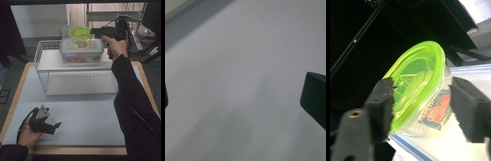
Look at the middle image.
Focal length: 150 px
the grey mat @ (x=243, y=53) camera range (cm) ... 17.4
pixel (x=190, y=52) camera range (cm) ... 17.0
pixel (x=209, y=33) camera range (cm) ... 18.7
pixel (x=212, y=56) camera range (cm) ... 16.9
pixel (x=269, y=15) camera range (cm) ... 21.0
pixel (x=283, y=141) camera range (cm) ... 12.8
